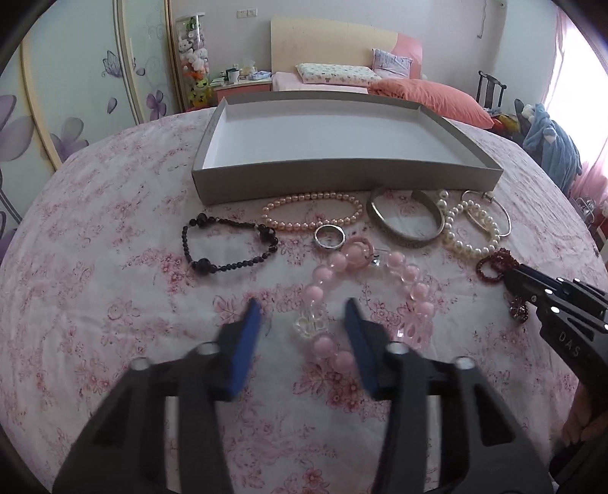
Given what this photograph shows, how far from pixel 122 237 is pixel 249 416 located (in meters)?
0.171

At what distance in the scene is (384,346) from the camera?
0.080m

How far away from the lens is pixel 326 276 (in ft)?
0.441

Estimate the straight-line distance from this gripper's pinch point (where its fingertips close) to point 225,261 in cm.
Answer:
5.9

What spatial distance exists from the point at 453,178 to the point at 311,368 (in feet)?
0.693

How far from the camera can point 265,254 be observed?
0.145m

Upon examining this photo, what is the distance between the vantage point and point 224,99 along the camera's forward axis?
272 mm

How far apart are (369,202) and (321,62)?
7.129 feet

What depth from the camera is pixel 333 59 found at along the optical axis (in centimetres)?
158.8

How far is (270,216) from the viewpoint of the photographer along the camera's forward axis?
0.172m

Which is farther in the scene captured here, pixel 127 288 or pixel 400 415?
pixel 127 288

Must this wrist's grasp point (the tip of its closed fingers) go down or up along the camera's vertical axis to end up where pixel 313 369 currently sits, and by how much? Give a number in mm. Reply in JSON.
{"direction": "down", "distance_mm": 28}

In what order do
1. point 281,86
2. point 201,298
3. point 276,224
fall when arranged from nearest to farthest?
point 201,298
point 276,224
point 281,86

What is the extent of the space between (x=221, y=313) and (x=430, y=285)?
0.440 ft

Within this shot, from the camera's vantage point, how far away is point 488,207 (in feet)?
0.647

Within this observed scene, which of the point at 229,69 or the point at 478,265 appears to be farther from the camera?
the point at 229,69

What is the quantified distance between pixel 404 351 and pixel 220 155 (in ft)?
0.779

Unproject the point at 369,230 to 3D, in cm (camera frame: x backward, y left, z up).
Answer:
(-16.6, -4.9, 1.3)

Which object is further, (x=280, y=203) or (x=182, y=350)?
(x=280, y=203)

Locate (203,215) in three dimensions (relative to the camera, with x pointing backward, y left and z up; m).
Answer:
(-0.160, 0.073, 0.024)

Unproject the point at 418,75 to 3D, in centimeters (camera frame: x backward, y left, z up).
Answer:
(-168.2, -117.5, 176.0)

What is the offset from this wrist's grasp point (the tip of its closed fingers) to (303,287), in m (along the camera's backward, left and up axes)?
(-0.007, 0.000, 0.011)

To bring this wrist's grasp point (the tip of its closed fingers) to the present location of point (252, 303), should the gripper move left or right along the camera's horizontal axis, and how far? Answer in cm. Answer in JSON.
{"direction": "left", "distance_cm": 2.5}

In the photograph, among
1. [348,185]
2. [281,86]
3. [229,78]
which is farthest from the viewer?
[229,78]

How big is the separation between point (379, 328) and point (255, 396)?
6.9cm

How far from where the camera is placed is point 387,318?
0.414ft

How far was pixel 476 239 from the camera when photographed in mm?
168
